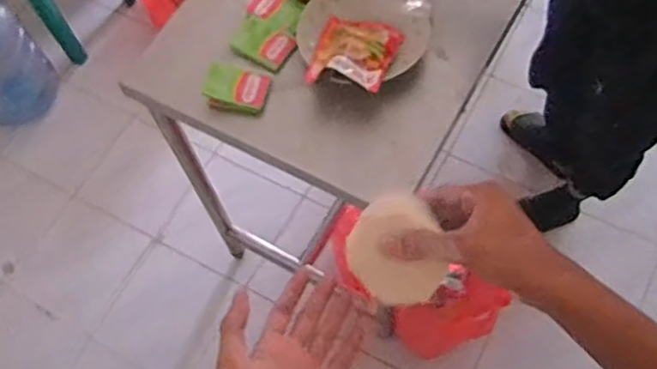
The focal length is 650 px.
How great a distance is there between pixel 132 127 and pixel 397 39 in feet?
3.705

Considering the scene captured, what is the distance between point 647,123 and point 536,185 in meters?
0.633

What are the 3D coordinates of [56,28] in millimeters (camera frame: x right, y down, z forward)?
(-820, -469, 1943)

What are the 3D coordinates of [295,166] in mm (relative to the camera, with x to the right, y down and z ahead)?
(-47, -26, 915)

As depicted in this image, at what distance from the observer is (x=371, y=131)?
936mm

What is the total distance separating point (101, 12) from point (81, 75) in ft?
1.120

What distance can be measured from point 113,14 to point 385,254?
1.926 meters

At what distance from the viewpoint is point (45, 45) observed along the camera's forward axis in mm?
1917

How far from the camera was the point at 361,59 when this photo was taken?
0.938 metres

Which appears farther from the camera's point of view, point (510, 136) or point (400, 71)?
point (510, 136)

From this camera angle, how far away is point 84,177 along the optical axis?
6.012ft

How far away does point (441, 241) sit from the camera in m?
0.501

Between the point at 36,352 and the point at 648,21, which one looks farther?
the point at 36,352

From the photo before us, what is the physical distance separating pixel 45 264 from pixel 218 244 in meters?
0.474

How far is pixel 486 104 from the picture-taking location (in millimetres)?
1878

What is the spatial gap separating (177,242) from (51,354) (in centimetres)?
41.4

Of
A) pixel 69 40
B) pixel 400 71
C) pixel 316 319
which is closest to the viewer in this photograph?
pixel 316 319

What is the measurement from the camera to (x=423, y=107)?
3.209ft

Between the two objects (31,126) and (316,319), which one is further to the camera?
(31,126)

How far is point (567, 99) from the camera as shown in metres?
1.360

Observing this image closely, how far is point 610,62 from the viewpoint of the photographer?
3.902ft

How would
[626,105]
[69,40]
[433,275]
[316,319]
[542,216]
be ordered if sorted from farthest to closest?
[69,40]
[542,216]
[626,105]
[316,319]
[433,275]

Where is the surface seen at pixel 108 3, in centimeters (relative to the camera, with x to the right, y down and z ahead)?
(-75.4, -62.1, 221.2)
